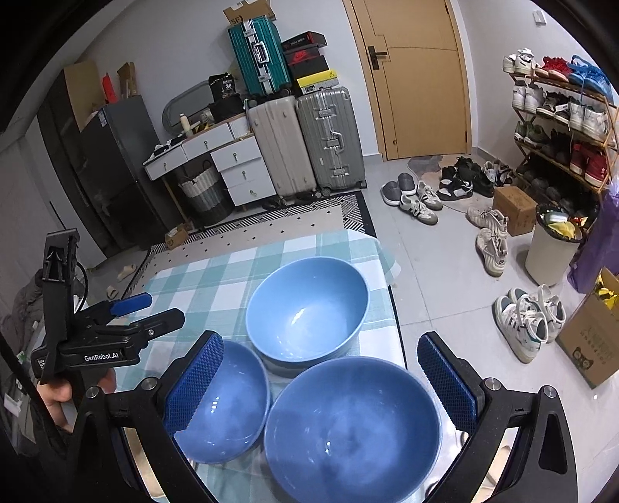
Give me the range from the camera to the point at (247, 296). -> 17.3 in, roughly.
Give me the range from the camera to the point at (425, 137). -> 68.1 in, roughly.
Give me the range from the camera to the point at (243, 445). -> 8.5 in, roughly.
Give me the range from the camera to the point at (467, 165). -> 52.7 in, roughly.
Give me the range from the camera to the point at (429, 436). -> 6.1 in, roughly.
Give me the range from the camera to the point at (249, 461). -> 8.6 in, roughly.
Find the distance between the point at (300, 216) and the camera. -> Somewhere near 58.6 in.
